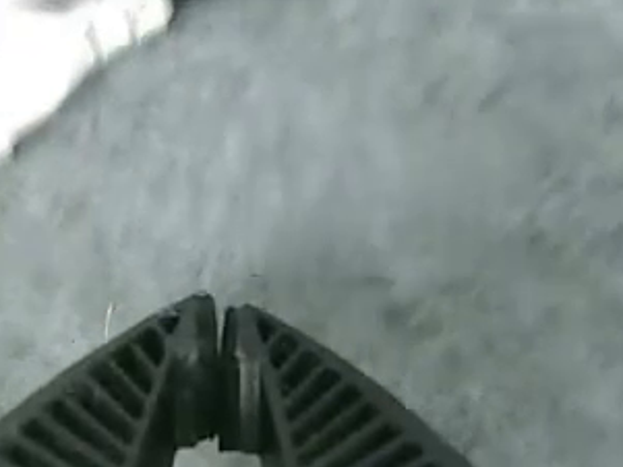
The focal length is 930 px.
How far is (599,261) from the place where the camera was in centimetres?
18.2

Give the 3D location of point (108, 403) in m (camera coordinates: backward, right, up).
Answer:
(-0.106, -0.023, -0.019)

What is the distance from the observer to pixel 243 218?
16.6 cm

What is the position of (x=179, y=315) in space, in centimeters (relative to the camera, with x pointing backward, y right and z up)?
(-12.5, -1.8, -1.1)

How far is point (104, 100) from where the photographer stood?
16.2 centimetres

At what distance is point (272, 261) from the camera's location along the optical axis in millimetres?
167

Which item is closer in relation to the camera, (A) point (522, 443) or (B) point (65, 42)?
(B) point (65, 42)

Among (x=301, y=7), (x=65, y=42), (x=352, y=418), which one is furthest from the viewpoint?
(x=301, y=7)

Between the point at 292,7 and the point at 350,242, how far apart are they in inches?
1.79

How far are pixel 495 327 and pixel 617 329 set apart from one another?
0.025 meters

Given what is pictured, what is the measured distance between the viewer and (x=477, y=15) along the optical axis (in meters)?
0.182

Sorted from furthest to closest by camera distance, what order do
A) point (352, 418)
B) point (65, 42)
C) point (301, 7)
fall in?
point (301, 7)
point (65, 42)
point (352, 418)

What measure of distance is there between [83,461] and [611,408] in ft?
0.375

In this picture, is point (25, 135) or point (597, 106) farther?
point (597, 106)

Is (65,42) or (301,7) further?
(301,7)

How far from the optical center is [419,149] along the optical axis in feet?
0.577

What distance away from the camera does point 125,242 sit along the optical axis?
161 mm

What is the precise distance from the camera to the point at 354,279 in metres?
0.170

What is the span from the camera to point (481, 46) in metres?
0.181

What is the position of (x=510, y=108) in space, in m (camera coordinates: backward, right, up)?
(-0.181, 0.039, 0.024)

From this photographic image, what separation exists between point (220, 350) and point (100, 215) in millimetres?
45

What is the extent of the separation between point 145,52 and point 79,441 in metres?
0.085

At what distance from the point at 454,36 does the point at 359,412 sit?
96mm
